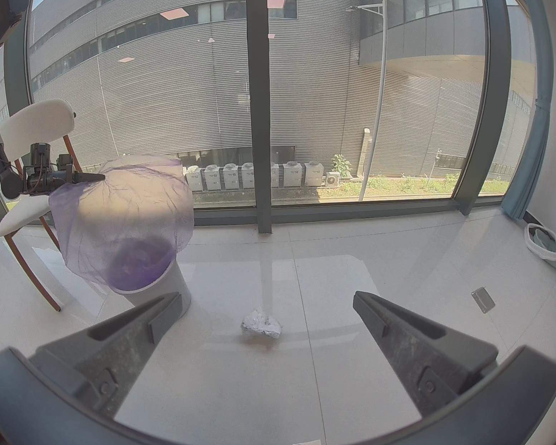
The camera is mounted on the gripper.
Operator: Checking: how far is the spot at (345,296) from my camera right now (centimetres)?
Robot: 63.9 cm
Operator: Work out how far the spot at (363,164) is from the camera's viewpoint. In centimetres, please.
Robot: 90.2 cm
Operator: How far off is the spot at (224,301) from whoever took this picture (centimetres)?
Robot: 62.4 cm
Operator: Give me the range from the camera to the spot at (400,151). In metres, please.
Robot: 0.867 m
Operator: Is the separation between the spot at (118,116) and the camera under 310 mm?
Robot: nope
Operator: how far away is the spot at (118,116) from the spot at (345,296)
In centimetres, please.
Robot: 129.8 cm
